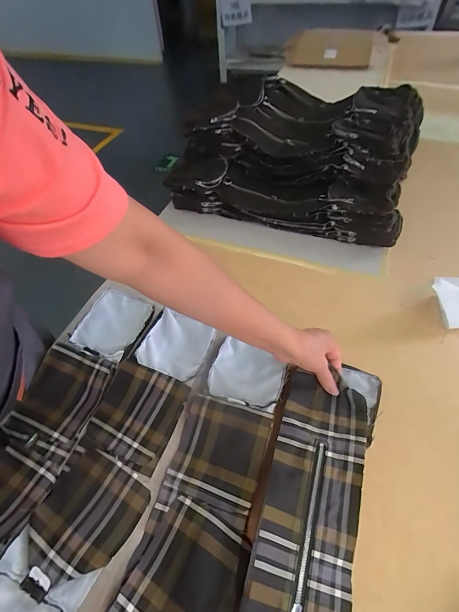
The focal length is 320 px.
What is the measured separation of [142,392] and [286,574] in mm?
291

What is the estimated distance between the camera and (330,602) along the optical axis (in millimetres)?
341

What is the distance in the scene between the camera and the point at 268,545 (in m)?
0.357

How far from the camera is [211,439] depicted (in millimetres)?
449

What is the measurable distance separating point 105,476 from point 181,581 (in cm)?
15.4

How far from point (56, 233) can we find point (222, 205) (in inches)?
20.97

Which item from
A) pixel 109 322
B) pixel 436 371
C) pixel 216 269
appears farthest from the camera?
pixel 109 322

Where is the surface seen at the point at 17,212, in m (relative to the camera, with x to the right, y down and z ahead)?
(-0.152, -0.068, 0.230)

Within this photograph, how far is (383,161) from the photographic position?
2.301 ft

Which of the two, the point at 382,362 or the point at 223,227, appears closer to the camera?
the point at 382,362

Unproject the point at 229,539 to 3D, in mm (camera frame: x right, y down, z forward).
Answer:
(0, 280, 383)

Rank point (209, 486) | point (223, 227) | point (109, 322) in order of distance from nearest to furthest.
point (209, 486) → point (109, 322) → point (223, 227)

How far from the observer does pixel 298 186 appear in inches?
31.89

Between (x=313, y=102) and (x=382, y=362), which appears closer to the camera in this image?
(x=382, y=362)

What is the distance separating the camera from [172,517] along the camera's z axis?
0.400 m

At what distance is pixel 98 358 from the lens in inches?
20.60

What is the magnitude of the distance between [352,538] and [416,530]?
3.27 inches

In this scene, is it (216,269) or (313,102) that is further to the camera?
(313,102)

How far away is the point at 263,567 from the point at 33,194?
41.7 cm

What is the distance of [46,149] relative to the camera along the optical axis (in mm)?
220

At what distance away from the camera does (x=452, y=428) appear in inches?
17.60

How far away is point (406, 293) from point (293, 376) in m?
0.301

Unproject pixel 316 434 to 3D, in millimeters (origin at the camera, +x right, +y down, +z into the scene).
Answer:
(121, 178, 444)
